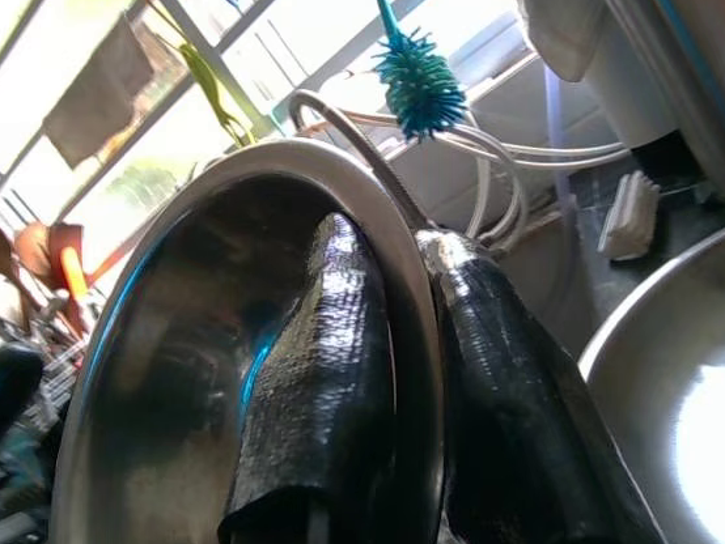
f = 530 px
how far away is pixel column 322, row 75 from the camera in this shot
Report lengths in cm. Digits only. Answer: 61.7
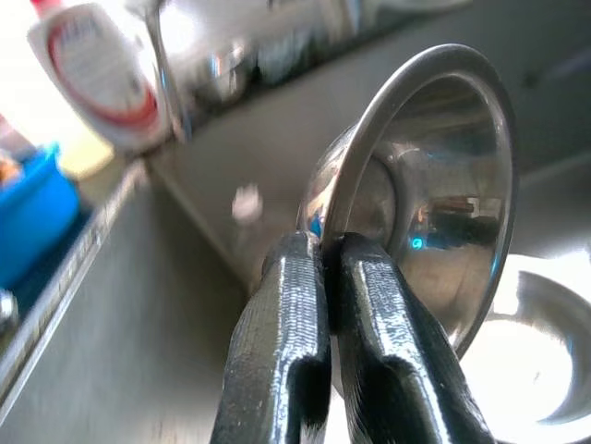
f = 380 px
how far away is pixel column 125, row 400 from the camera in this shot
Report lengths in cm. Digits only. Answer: 23.5
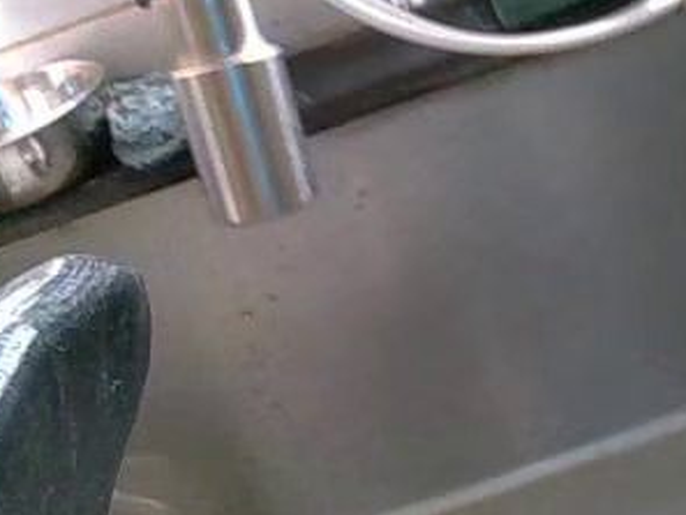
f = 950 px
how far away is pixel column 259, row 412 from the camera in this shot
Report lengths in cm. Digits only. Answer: 40.9
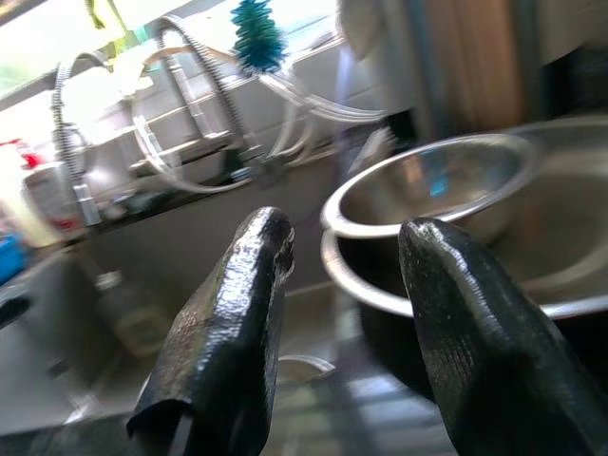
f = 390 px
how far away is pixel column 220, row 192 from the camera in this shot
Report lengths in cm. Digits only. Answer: 56.7
